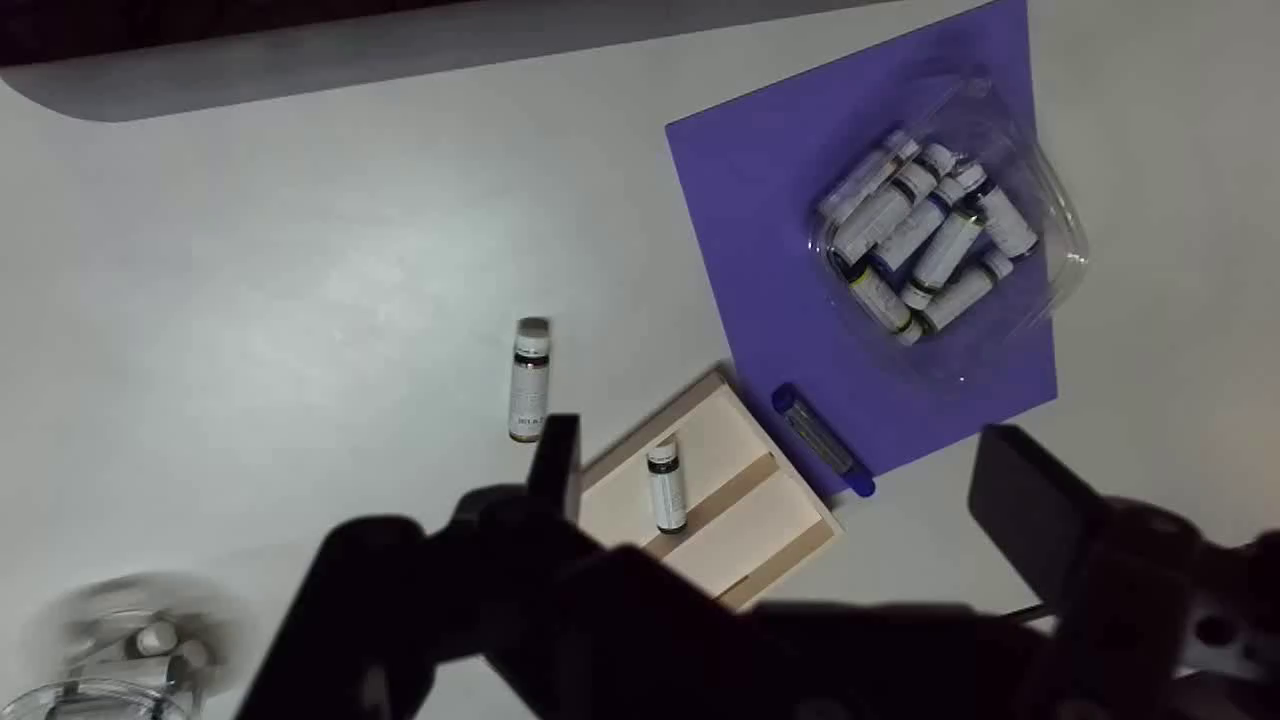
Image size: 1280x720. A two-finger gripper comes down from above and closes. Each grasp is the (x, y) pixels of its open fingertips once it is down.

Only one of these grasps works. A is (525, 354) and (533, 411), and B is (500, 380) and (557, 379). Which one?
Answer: B

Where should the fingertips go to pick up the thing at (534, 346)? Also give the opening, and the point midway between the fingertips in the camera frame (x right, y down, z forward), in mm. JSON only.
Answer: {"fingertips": [[497, 382], [561, 384]], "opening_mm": 45, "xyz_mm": [-80, 14, 517]}

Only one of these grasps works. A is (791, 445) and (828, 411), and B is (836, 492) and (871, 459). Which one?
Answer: A

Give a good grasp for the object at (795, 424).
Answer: [[801, 456], [838, 423]]

